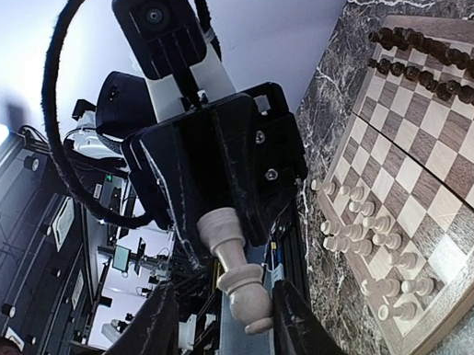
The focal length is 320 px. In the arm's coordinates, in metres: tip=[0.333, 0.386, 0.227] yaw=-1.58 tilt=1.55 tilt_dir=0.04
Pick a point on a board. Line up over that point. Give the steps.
Board: at (463, 253)
Going straight down, the gripper lands at: (230, 296)
Gap right in the image ≈ -0.014 m, after correcting for the viewing angle (in raw pixels, the point is right of the landing spot)
Gap up in the image ≈ 0.056 m
Image right, in the arm's axes = (cos(yaw), sin(yaw)) = (cos(-1.58), sin(-1.58)) = (-0.009, -1.000)
Image up, in the arm's axes = (-sin(yaw), cos(yaw)) = (1.000, -0.009)
Move = gap right · image right + gap up · image up = -0.014 · (-0.009, -1.000) + 0.056 · (1.000, -0.009) = (0.056, 0.013) m
New position = tip + move = (0.333, 0.386) + (0.056, 0.013) = (0.389, 0.399) m
Distance to move = √(0.056² + 0.013²) = 0.057 m
Already lined up (within 0.02 m)? 0.057 ≥ 0.02, so no
